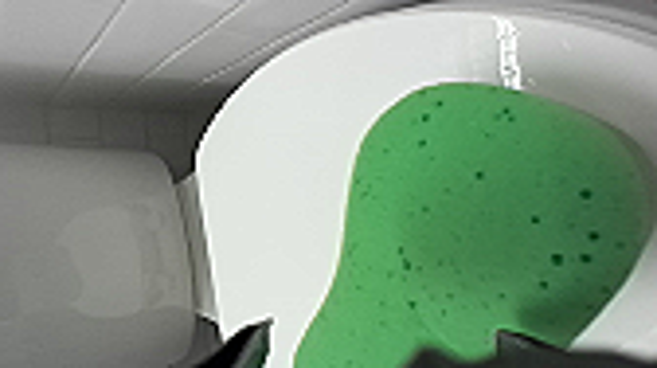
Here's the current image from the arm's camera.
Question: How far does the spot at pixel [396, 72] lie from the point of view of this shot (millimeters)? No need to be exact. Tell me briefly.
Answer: Roughly 219mm.

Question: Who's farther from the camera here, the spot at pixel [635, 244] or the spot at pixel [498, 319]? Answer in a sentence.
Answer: The farther one is the spot at pixel [498, 319].

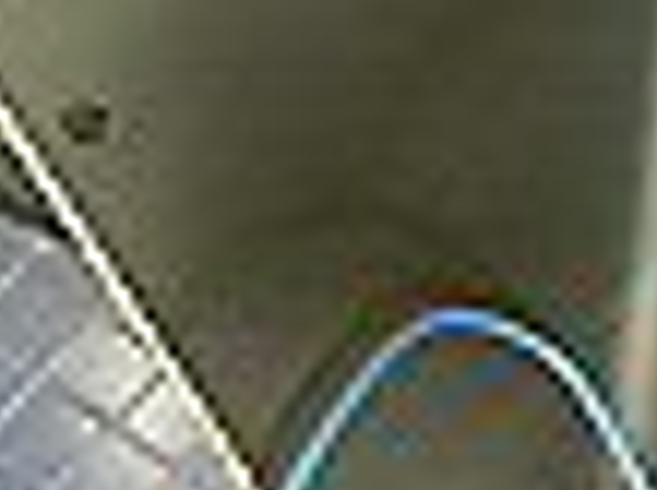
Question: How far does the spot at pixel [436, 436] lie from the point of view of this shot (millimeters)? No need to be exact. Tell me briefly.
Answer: Roughly 279mm.

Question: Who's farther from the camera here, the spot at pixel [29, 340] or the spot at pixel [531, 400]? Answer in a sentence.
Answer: The farther one is the spot at pixel [29, 340].

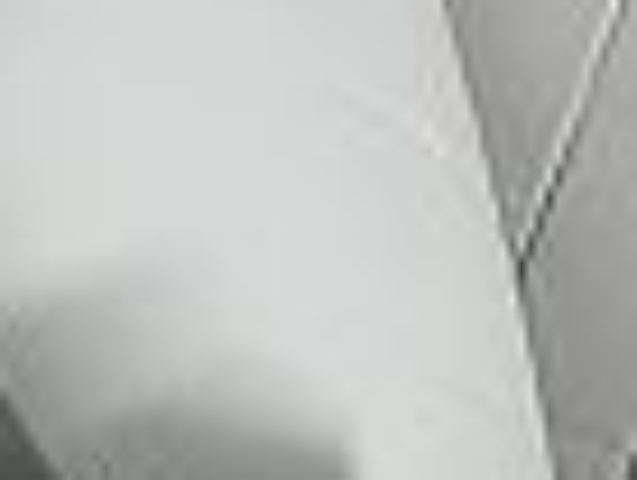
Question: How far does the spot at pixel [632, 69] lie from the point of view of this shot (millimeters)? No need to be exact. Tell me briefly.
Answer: Roughly 456mm.

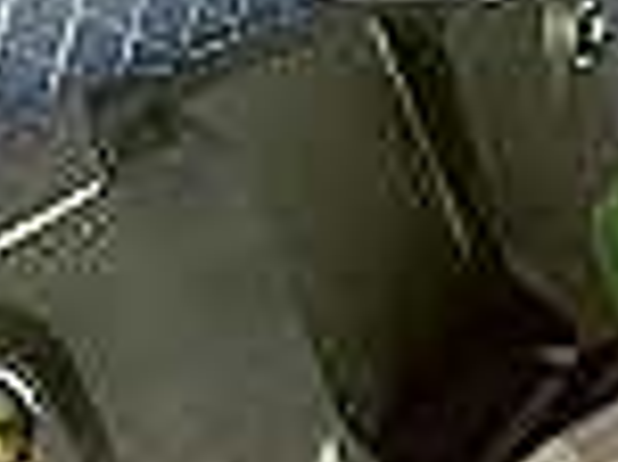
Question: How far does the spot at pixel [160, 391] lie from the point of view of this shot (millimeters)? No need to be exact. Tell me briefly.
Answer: Roughly 356mm.

